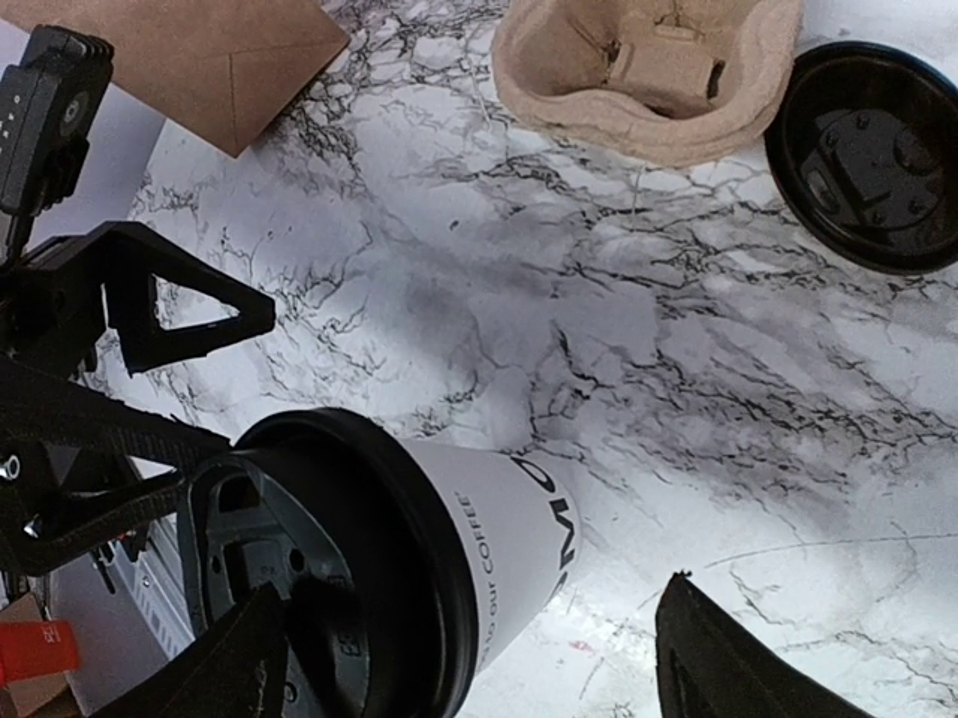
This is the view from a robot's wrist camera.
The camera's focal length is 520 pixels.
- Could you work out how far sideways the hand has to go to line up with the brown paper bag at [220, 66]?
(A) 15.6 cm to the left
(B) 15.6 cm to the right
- A
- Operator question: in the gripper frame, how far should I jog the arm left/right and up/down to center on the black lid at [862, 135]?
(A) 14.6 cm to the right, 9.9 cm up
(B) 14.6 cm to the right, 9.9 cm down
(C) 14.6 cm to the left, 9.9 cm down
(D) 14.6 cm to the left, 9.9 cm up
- A
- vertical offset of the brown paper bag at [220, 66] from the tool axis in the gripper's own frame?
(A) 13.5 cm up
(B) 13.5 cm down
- A
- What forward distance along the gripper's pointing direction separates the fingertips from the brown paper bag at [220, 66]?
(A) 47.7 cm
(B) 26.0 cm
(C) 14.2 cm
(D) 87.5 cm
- B
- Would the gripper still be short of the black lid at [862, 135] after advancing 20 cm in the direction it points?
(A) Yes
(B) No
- B
